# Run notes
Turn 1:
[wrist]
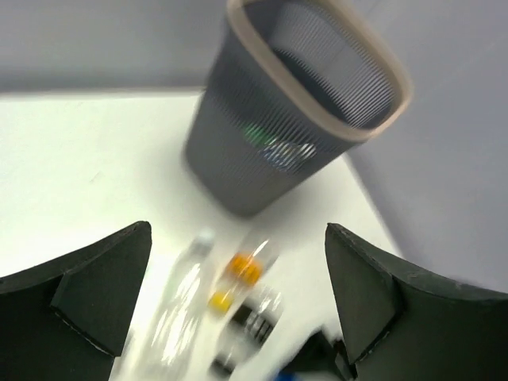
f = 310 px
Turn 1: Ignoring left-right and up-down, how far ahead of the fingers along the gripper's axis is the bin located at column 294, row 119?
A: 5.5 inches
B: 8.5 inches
B
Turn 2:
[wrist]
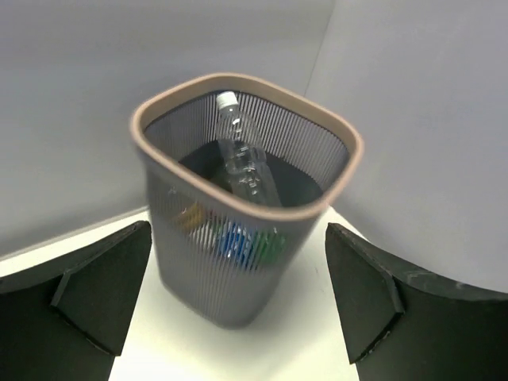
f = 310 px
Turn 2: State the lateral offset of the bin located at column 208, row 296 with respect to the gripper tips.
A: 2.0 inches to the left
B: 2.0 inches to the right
A
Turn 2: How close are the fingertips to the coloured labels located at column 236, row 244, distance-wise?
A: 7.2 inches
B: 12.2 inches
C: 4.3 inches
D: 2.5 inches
A
